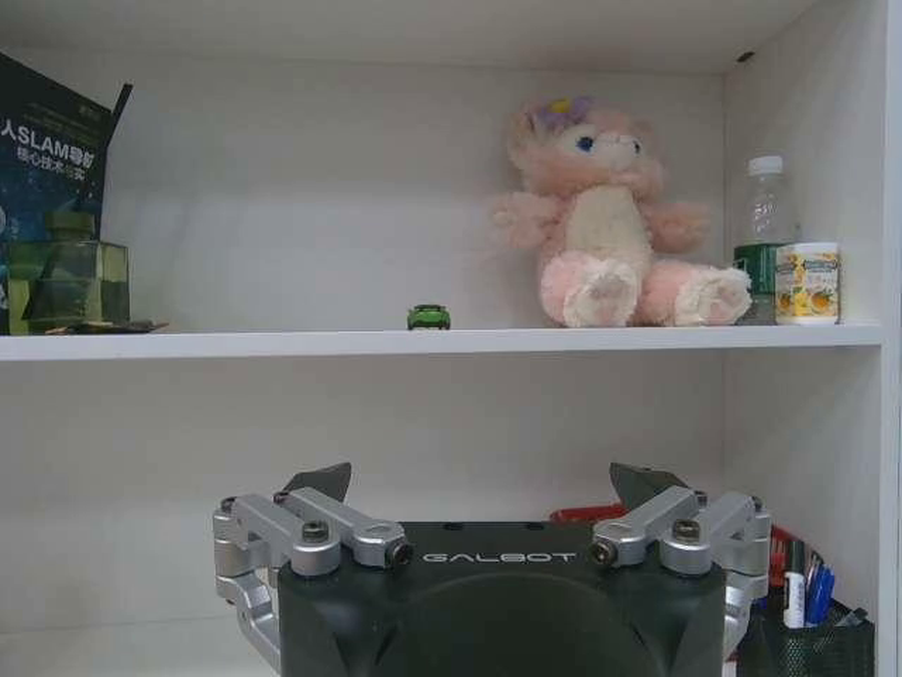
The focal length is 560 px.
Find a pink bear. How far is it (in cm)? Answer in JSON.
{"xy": [596, 222], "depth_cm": 58.0}
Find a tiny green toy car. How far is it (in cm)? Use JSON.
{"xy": [430, 316], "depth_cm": 51.1}
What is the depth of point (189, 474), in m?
0.66
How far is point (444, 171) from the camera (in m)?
0.68
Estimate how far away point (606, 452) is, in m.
0.71
